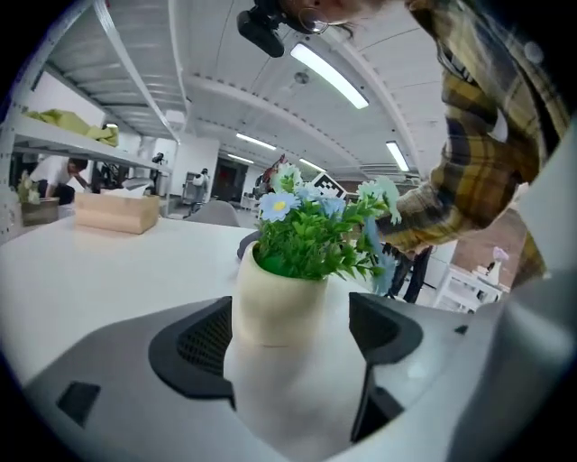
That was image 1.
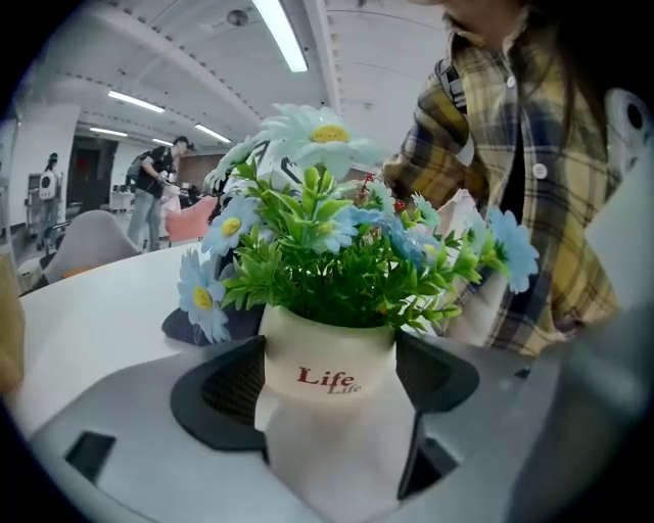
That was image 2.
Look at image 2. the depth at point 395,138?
8.6 ft

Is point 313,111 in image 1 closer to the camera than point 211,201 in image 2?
no

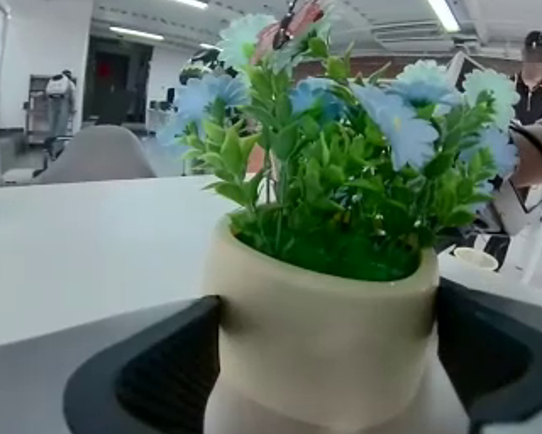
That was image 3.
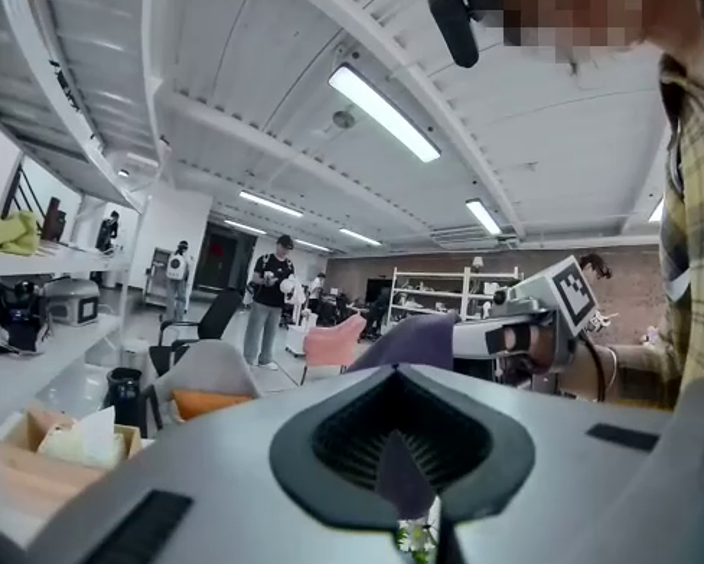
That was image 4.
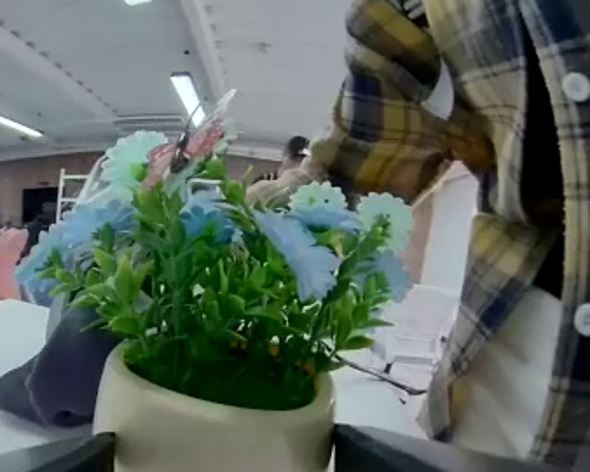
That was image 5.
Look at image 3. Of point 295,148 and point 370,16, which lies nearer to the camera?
point 295,148

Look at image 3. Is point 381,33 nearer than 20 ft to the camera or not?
yes

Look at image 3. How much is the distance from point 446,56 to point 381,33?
4.1 ft

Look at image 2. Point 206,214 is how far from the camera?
6.2 ft

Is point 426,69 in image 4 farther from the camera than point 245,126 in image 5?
no

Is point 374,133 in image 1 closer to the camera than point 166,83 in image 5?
yes

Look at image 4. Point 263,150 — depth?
8.3 ft

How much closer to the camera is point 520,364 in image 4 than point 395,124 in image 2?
6.5 ft

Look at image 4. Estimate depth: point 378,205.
12.3 ft

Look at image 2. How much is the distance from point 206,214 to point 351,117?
10.0 ft

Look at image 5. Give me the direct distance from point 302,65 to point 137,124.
9.1 ft

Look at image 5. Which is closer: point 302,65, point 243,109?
point 302,65

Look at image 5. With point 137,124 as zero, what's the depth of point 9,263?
-8.0 ft

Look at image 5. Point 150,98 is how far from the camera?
11.3 ft

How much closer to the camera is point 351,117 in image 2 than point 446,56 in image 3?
2.8 ft

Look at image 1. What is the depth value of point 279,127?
10.5 ft

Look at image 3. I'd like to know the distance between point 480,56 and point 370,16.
6.7 ft

